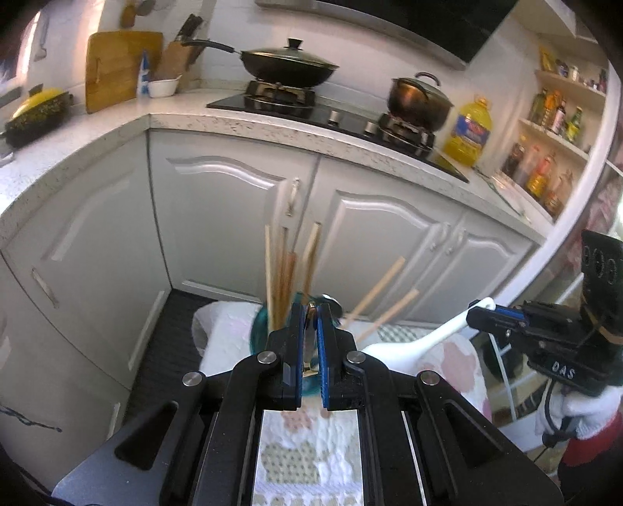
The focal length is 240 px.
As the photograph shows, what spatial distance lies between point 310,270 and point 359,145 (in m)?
0.346

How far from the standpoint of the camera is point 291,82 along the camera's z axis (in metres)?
0.586

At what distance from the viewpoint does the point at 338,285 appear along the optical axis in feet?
2.691

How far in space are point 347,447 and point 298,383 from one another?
327 millimetres

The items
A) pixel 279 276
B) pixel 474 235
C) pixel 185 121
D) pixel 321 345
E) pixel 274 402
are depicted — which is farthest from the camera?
pixel 474 235

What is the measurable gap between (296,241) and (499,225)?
671 millimetres

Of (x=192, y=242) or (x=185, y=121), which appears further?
(x=192, y=242)

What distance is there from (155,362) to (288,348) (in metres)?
0.880

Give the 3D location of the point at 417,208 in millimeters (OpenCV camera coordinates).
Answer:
(297, -124, 594)

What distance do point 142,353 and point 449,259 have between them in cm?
112.6

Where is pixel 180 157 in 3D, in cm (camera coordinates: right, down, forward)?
(-32.7, -25.0, 51.6)

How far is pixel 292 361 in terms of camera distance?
8.0cm

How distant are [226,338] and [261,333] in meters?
0.141

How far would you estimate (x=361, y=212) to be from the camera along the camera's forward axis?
0.616m

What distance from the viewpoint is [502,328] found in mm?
132

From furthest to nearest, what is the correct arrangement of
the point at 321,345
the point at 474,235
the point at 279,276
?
1. the point at 474,235
2. the point at 279,276
3. the point at 321,345

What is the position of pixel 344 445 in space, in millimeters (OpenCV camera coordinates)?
(56, 290, 277)

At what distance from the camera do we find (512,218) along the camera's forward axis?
0.553 meters

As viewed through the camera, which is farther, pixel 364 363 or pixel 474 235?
pixel 474 235

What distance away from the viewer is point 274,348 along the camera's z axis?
0.294 feet

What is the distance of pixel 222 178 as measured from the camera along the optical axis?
56.0 centimetres

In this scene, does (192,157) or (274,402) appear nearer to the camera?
(274,402)

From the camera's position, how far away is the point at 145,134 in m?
0.451
